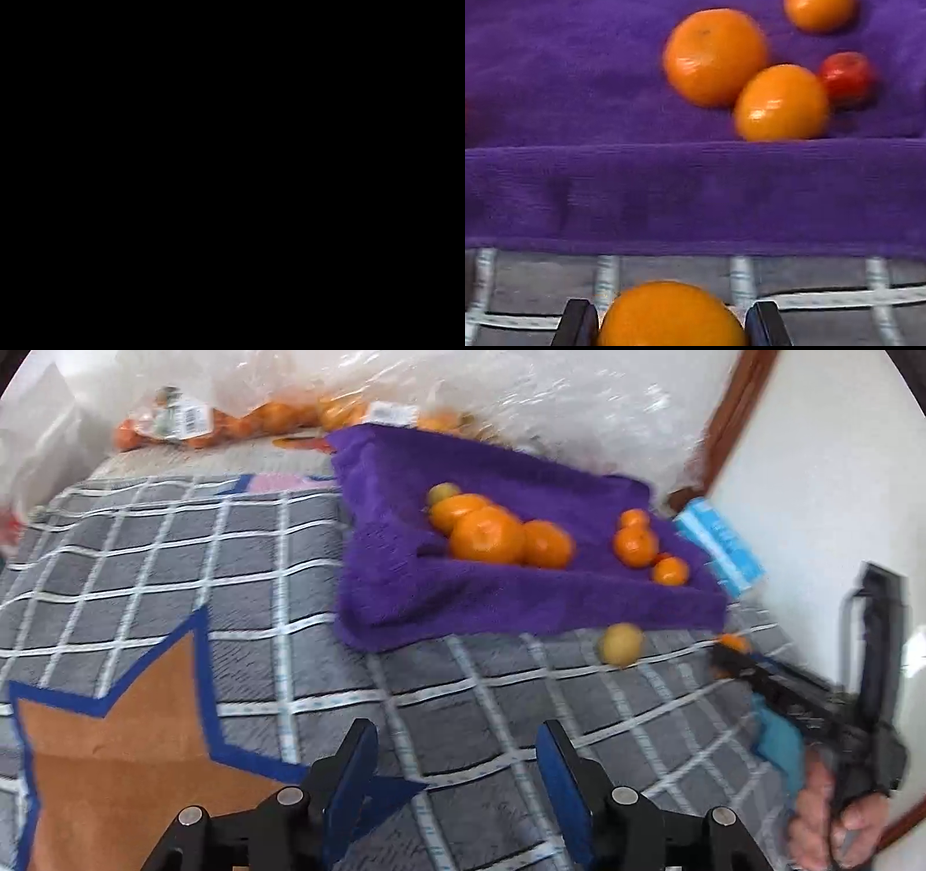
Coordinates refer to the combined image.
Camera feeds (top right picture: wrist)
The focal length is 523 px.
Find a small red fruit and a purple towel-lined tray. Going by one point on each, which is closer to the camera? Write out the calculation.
Small red fruit: at (849, 77), depth ≈ 19.8 cm
Purple towel-lined tray: at (578, 200), depth ≈ 15.5 cm
Comparison: 15.5 < 19.8
Answer: purple towel-lined tray
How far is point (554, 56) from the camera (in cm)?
24.9
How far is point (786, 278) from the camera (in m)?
0.154
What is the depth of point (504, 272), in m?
0.166
